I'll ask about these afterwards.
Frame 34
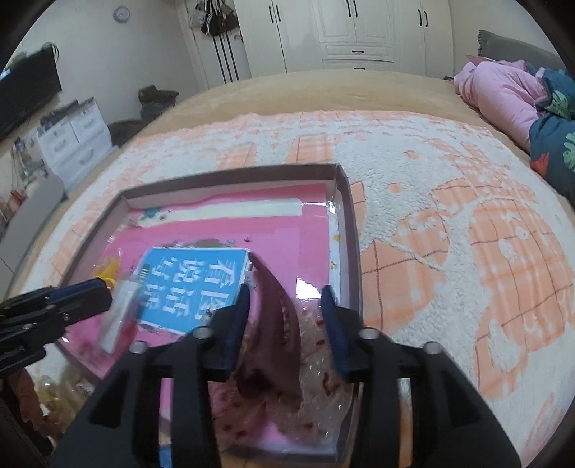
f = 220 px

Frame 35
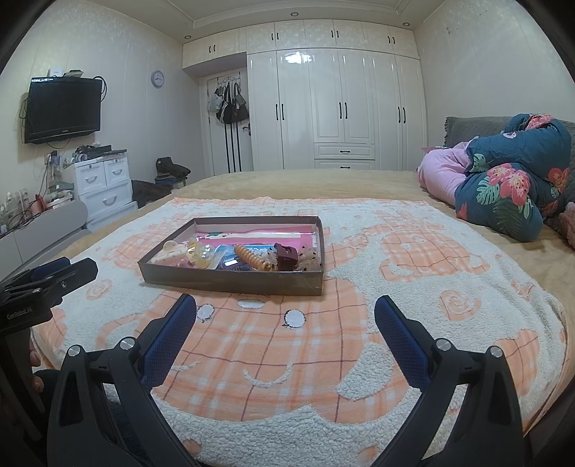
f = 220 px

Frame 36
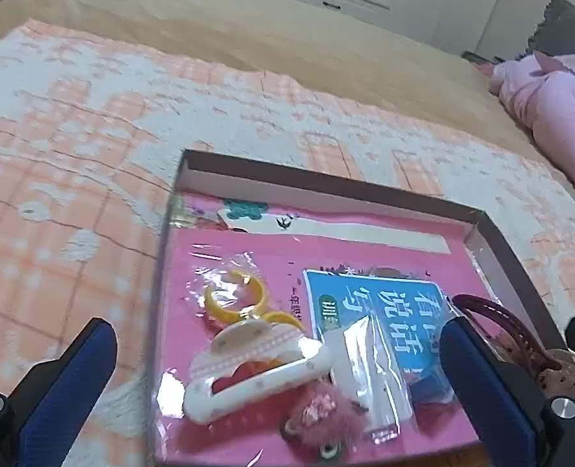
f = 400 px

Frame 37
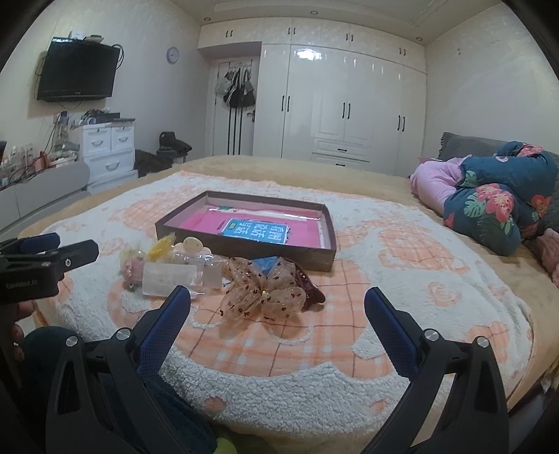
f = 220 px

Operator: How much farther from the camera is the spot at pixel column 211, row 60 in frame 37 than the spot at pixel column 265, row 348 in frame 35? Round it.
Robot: 97 inches
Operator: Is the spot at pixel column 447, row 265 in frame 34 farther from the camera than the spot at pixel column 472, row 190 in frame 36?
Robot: No
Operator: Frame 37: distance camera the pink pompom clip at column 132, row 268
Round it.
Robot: 9 inches
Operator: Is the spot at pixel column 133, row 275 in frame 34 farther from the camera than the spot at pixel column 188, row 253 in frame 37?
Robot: No
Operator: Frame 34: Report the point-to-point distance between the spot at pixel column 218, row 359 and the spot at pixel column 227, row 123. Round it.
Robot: 20 inches
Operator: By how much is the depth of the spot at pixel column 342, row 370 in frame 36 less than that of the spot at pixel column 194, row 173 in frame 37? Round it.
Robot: 27 inches
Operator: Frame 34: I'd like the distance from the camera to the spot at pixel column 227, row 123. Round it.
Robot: 18 inches
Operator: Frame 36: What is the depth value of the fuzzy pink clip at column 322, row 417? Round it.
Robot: 7 inches
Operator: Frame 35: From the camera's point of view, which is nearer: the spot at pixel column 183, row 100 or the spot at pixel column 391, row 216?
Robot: The spot at pixel column 391, row 216
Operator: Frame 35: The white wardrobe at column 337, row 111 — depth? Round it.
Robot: 95 inches
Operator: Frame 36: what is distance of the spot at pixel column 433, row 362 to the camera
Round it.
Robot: 10 inches
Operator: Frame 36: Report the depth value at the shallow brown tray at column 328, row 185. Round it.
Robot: 13 inches
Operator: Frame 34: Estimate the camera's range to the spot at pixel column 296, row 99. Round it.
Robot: 21 inches
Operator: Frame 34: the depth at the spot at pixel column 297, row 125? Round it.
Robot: 14 inches
